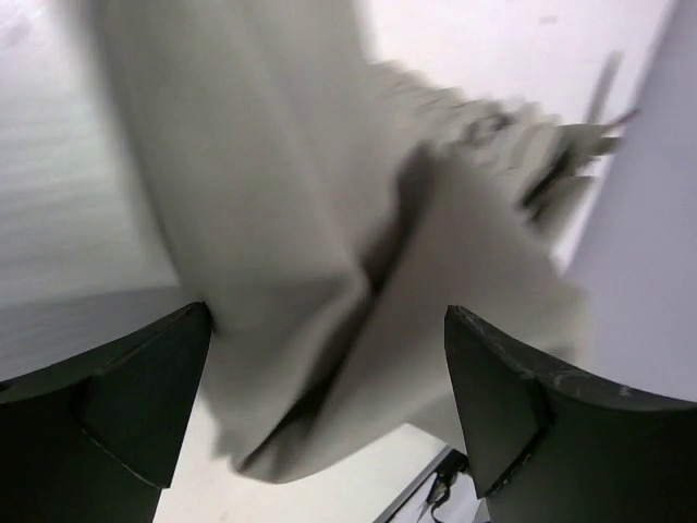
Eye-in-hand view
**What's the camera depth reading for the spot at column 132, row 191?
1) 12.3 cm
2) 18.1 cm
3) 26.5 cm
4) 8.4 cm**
1)

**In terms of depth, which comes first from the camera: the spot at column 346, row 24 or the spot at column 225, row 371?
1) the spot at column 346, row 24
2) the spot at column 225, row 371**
1)

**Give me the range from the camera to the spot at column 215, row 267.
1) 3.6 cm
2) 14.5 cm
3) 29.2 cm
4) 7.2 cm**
2)

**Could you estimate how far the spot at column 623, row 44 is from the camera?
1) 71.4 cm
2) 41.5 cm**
2)

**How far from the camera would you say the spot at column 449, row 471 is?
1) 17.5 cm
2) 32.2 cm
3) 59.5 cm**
3)

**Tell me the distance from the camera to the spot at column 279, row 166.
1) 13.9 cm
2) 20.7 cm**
1)

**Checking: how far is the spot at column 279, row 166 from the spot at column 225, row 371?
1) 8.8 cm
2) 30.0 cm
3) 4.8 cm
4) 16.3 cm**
1)

